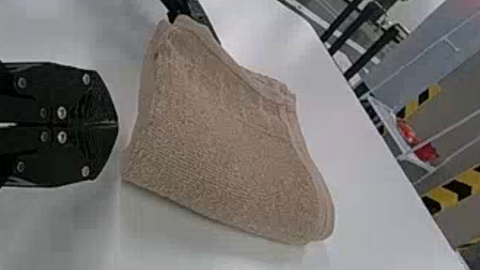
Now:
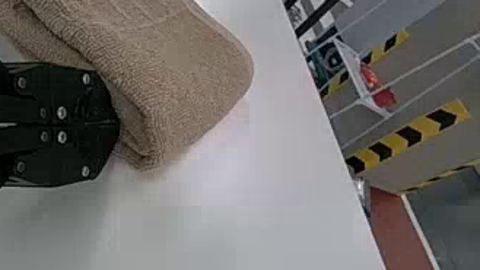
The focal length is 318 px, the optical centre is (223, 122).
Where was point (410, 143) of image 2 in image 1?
[460, 197]
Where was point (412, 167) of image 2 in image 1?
[464, 222]
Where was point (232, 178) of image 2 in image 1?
[379, 263]
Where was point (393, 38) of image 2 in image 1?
[425, 92]
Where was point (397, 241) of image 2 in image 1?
out of view
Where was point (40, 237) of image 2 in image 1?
out of view
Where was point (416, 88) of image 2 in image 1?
[458, 141]
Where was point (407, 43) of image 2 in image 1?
[440, 96]
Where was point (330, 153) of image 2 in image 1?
[431, 231]
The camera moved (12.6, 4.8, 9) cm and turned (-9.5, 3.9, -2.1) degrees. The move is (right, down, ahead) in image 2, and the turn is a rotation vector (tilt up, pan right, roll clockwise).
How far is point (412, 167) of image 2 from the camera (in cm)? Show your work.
Match in image 1: (464, 222)
Lens distortion: small
With the camera's turn undone = (464, 222) rotated by (9.5, -3.9, 2.1) degrees = (421, 171)
Parallax in x = 421 − 412 = 9 px, too small to triangulate
Depth by eye ≈ 214.4 cm
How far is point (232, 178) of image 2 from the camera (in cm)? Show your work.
Match in image 1: (379, 263)
Lens distortion: small
With the camera's turn undone = (379, 263) rotated by (9.5, -3.9, 2.1) degrees = (341, 205)
Parallax in x = 341 − 232 = 109 px
Pixels from centre = 341 − 223 = 118 px
Depth = (focal length × move right − pixels from centre × move ahead) ÷ parallax = (318 × 12.6 − 118 × 9) ÷ 109 = (4006.8 − 1062) ÷ 109 = 2944.8 ÷ 109 = 27.0 cm
